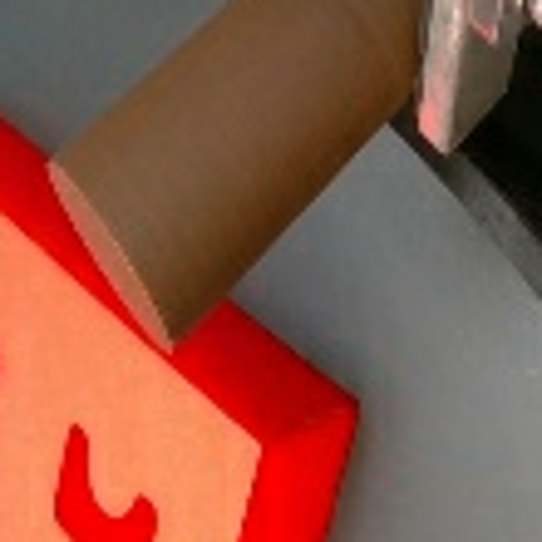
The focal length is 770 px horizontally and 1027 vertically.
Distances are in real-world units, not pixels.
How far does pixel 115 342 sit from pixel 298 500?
0.06m

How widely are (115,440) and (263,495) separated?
5.0 centimetres

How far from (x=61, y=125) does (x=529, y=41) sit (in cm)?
20.1

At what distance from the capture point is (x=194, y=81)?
0.397ft

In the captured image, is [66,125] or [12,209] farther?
[66,125]

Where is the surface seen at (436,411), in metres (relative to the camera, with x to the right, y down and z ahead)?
(0.048, 0.030, 0.223)

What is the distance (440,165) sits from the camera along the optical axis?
15.7 centimetres

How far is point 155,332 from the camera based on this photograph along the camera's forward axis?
11.9 centimetres

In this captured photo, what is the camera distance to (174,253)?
110 millimetres

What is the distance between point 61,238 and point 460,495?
14.3 centimetres

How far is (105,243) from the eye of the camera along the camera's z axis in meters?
0.12

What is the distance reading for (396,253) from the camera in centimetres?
22.9

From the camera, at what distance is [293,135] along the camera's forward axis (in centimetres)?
12.7

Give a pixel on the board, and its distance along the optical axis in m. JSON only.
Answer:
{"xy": [51, 529], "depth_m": 0.253}

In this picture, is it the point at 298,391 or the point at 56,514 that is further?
the point at 56,514

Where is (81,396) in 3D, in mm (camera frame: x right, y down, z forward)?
(-57, 28, 242)

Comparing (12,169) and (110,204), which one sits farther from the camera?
(12,169)

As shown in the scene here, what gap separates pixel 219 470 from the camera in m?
0.21
